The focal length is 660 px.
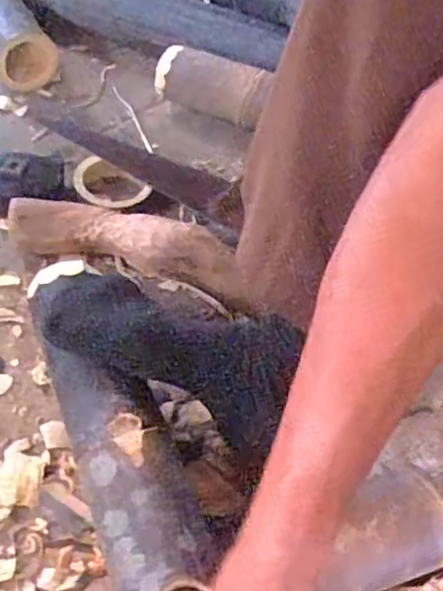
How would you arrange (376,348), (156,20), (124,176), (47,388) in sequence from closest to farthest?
(376,348) < (47,388) < (124,176) < (156,20)

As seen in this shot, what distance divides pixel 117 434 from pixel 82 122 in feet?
1.49

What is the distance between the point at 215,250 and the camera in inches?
22.90

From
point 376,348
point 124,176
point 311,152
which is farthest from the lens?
point 124,176

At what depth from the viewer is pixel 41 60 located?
821 mm

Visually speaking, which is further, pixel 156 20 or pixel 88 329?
pixel 156 20

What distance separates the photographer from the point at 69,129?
28.92 inches

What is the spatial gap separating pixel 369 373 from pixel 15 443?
0.33m

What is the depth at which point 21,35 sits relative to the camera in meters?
0.80

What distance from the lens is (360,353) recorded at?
28.6 cm

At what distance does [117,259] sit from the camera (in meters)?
0.63

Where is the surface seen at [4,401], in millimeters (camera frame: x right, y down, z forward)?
(-178, 87, 539)

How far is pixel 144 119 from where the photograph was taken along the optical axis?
0.80 meters

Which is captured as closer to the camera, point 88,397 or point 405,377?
point 405,377

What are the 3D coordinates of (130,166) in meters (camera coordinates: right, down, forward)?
(-0.100, -0.142, 0.714)

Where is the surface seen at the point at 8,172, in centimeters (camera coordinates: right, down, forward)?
(-21.5, -12.4, 65.2)

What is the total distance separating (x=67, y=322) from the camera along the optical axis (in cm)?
45.2

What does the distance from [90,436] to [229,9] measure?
0.60 m

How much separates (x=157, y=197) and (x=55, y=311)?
26.3 centimetres

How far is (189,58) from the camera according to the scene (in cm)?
78.2

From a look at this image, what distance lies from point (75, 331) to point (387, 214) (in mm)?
243

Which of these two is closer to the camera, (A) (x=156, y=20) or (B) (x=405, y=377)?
(B) (x=405, y=377)

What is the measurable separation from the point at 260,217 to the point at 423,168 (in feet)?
0.57
